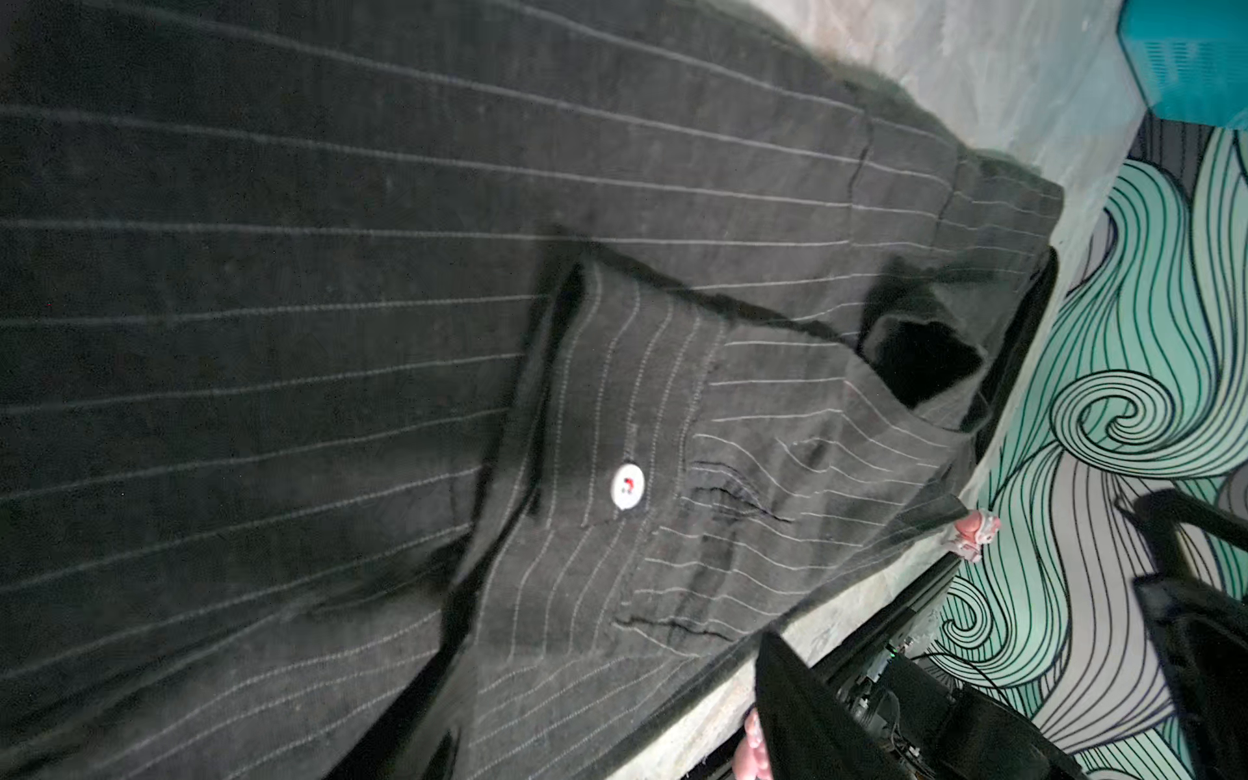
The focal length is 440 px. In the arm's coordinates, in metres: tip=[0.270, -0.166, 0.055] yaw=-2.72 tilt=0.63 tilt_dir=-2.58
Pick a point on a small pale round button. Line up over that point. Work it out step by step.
Small pale round button: at (630, 480)
Going straight down, the gripper lands at: (536, 556)
Offset right in the picture ≈ 0.027 m
Offset up in the picture ≈ 0.015 m
Picture right, in the arm's axes = (cos(yaw), sin(yaw)) = (cos(-2.72), sin(-2.72)) = (-0.912, -0.409)
Picture up, in the arm's axes = (-sin(yaw), cos(yaw)) = (0.409, -0.912)
Move = offset right × picture right + offset up × picture up = 0.027 × (-0.912, -0.409) + 0.015 × (0.409, -0.912) = (-0.018, -0.025) m
Target = tip + move = (0.270, -0.166) + (-0.018, -0.025) = (0.252, -0.191) m
Distance to move = √((-0.018)² + (-0.025)²) = 0.031 m
Lined up before the move (within 0.02 m)? 0.031 ≥ 0.02, so no
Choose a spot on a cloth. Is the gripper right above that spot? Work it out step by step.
Cloth: at (413, 261)
Going straight down, the gripper lands at: (536, 556)
Offset right in the picture ≈ -0.021 m
Offset up in the picture ≈ 0.074 m
Picture right, in the arm's axes = (cos(yaw), sin(yaw)) = (cos(-2.72), sin(-2.72)) = (-0.912, -0.409)
Picture up, in the arm's axes = (-sin(yaw), cos(yaw)) = (0.409, -0.912)
Move = offset right × picture right + offset up × picture up = -0.021 × (-0.912, -0.409) + 0.074 × (0.409, -0.912) = (0.049, -0.059) m
Target = tip + move = (0.270, -0.166) + (0.049, -0.059) = (0.319, -0.225) m
Distance to move = √(0.049² + (-0.059)²) = 0.077 m
Lined up (within 0.02 m)? 0.077 ≥ 0.02, so no
